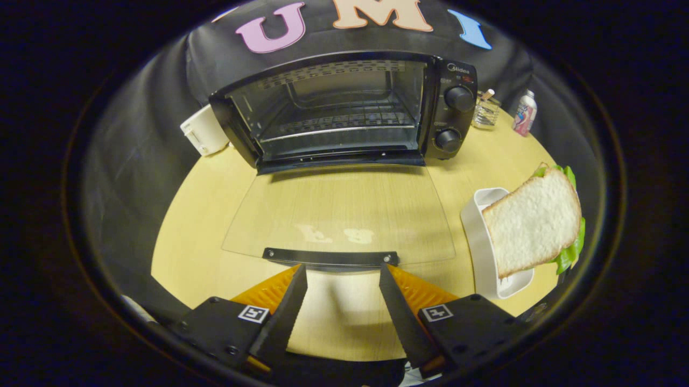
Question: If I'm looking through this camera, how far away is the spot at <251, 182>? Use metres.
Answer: about 0.306 metres

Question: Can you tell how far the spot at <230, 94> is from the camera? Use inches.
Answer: about 5.9 inches

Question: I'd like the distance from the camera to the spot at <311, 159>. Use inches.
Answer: about 10.4 inches

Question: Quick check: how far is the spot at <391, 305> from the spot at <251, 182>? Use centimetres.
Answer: about 32.5 centimetres

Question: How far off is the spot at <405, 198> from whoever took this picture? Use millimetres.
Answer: about 237 millimetres

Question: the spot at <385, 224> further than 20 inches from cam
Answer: no

